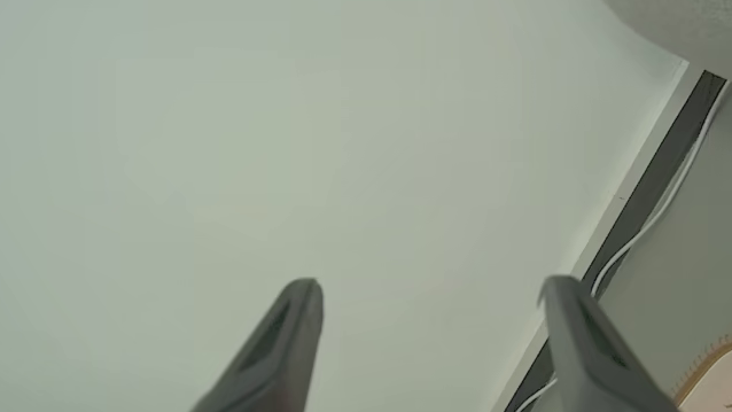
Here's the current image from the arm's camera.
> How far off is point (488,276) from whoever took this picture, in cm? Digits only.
72.7
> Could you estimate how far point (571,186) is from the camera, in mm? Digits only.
673
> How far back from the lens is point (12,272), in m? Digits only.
0.680
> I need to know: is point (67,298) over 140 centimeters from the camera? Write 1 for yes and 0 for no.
0
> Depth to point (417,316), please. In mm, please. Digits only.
750
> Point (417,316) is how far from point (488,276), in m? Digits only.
0.110
